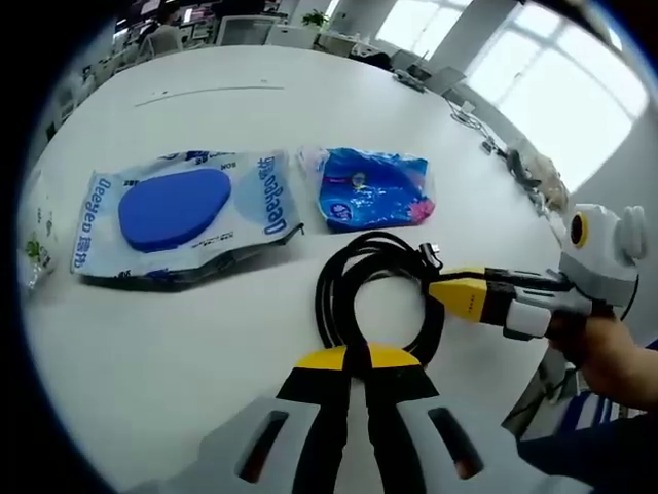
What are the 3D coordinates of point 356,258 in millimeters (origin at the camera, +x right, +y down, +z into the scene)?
(5, 4, 175)

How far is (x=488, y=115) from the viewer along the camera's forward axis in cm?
156.5

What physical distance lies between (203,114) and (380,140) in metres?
0.27

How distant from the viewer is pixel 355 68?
0.57m

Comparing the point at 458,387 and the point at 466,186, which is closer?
the point at 458,387

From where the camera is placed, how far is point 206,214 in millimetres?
130

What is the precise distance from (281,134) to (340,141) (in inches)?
3.05

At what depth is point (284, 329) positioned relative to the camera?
129 mm

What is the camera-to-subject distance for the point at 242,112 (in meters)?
0.22

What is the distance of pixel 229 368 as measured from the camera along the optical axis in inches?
4.06

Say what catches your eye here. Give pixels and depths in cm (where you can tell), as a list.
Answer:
- coiled black cable (375,298)
- sponge pack (175,211): 12.0 cm

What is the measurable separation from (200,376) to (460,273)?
0.679 ft

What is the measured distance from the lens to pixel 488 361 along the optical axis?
173mm

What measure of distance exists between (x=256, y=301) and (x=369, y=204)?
133 millimetres

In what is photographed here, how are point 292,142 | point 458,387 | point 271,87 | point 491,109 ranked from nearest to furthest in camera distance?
point 458,387 → point 292,142 → point 271,87 → point 491,109

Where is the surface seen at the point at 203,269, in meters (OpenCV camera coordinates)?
(-0.092, 0.010, 0.114)

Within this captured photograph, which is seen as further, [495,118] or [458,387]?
[495,118]

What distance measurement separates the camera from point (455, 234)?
24.7 centimetres
